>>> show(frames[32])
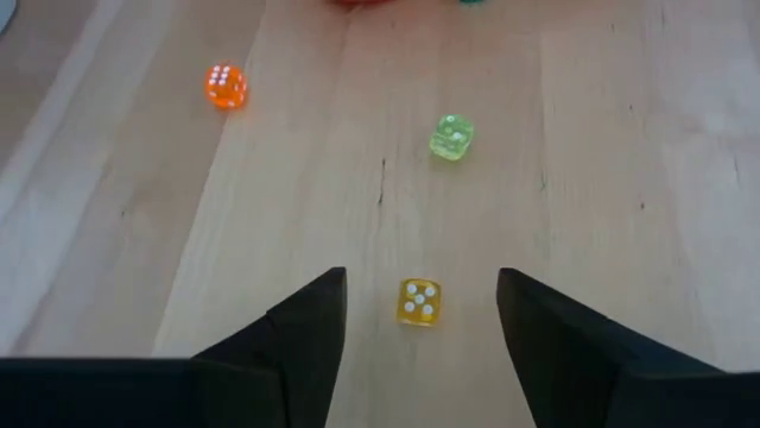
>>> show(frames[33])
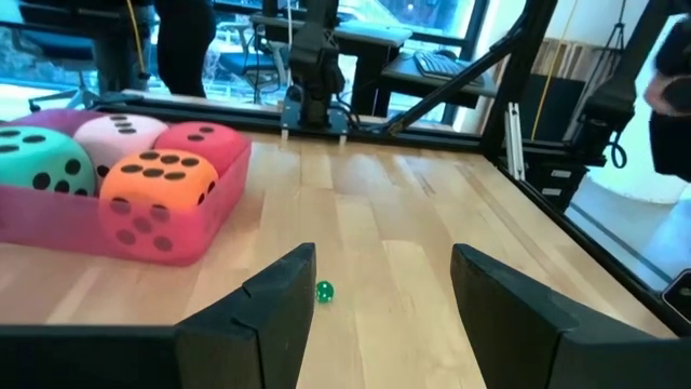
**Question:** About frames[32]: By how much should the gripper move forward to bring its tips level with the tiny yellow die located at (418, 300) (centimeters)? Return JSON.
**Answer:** {"result_cm": 2.8}

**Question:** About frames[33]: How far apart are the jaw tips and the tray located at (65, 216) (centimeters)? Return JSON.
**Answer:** {"result_cm": 31.7}

